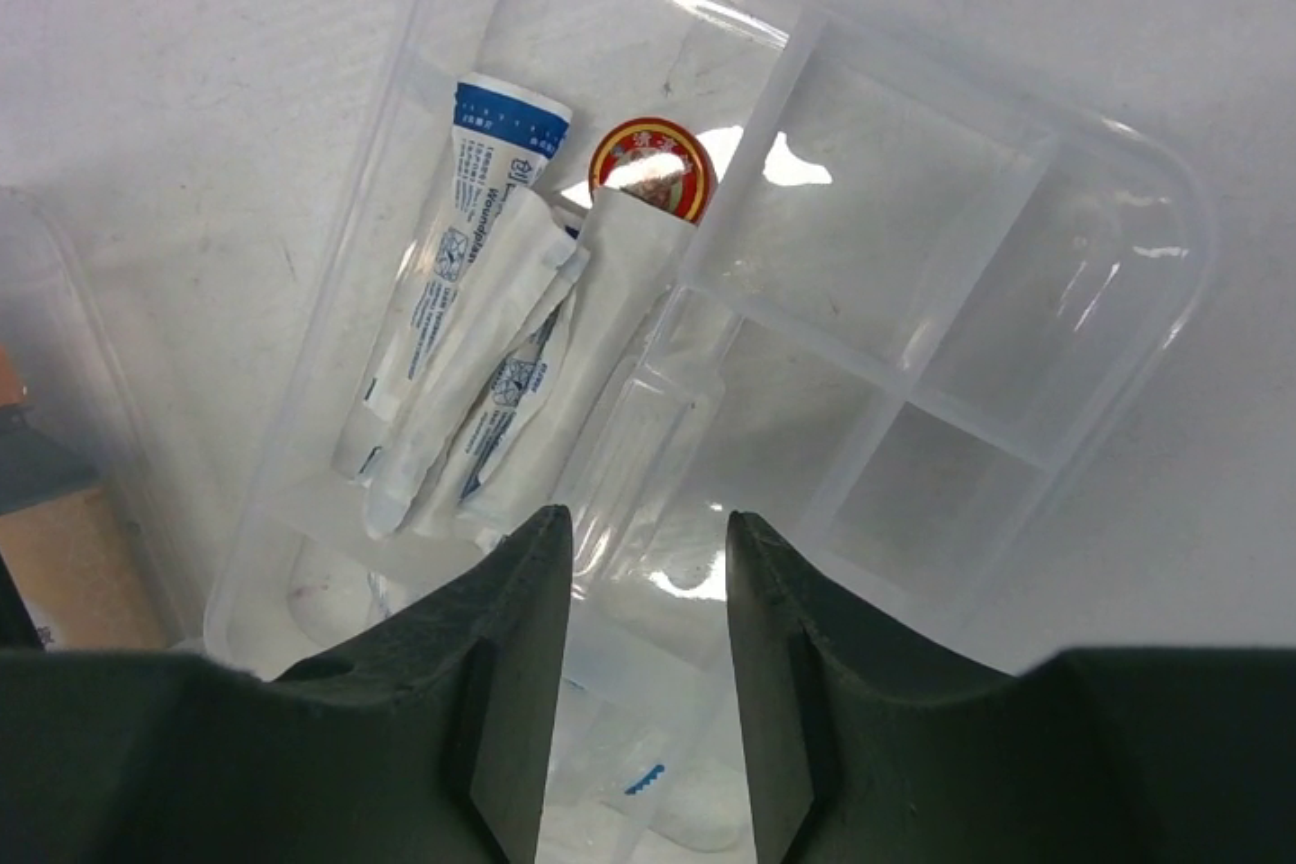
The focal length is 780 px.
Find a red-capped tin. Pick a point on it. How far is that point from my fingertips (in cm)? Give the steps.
Where the fingertips would meet: pixel (646, 527), depth ≈ 14.9 cm
Red-capped tin: pixel (648, 162), depth ≈ 16.5 cm
Forward = object depth - fingertip depth = 16.5 - 14.9 = 1.6 cm
Right of the fingertips ≈ 0.0 cm
Down from the fingertips ≈ -7.5 cm
Distance = √(forward² + right² + down²) = √(1.6² + 0.0² + (-7.5)²) = 7.7 cm
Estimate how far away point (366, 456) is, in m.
0.20
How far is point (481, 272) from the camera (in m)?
0.17
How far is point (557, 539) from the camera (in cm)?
12.8
